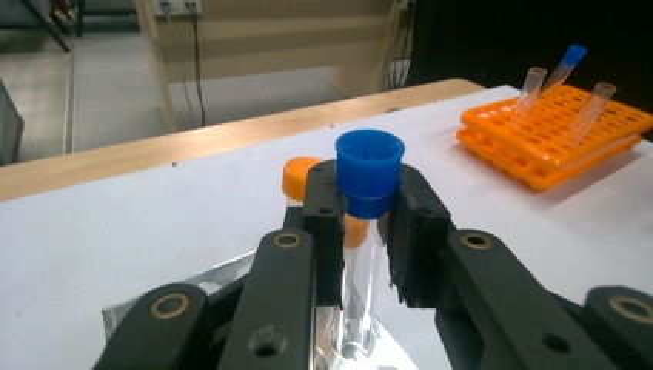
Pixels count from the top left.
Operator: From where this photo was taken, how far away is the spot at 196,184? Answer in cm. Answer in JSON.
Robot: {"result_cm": 32.8}
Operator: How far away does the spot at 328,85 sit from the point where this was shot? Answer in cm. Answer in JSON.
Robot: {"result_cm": 232.8}
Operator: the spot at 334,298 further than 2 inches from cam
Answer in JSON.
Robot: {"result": true}
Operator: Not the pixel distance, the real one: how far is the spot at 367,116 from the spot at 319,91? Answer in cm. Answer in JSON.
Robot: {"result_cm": 179.1}
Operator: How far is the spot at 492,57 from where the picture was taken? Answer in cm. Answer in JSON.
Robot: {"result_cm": 127.0}
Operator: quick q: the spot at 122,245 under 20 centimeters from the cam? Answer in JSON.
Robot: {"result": false}
